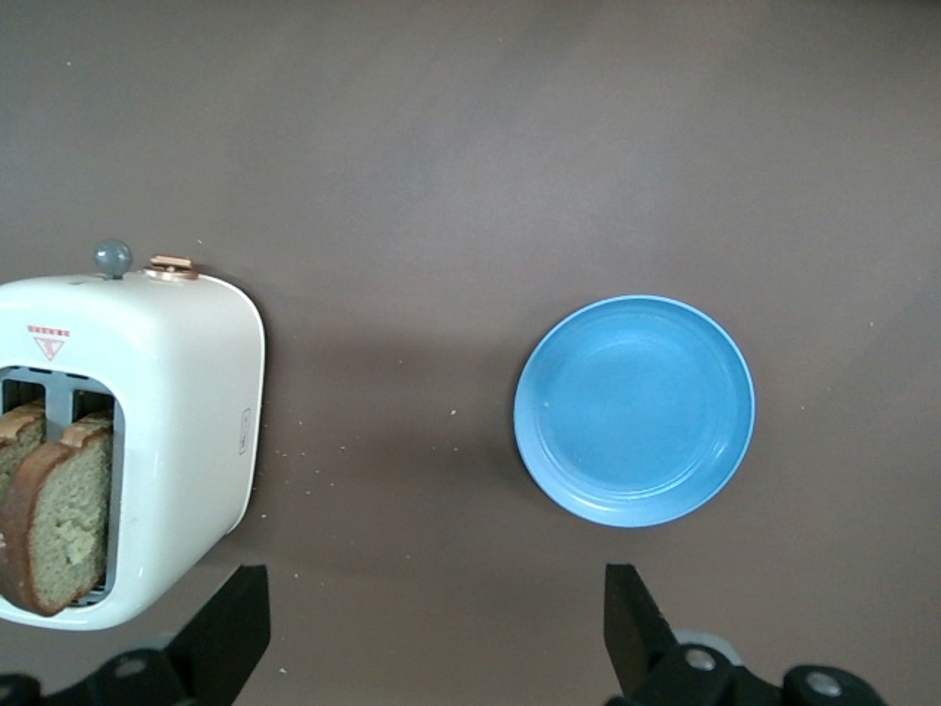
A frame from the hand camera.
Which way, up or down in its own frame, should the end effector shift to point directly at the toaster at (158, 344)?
Up
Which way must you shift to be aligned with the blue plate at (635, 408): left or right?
Right
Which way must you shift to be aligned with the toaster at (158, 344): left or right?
Left
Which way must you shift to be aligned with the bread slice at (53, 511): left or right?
Left
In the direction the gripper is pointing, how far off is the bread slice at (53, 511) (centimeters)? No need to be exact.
15 centimeters
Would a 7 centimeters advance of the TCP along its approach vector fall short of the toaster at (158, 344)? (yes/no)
Yes
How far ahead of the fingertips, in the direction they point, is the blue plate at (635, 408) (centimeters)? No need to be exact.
33 centimeters
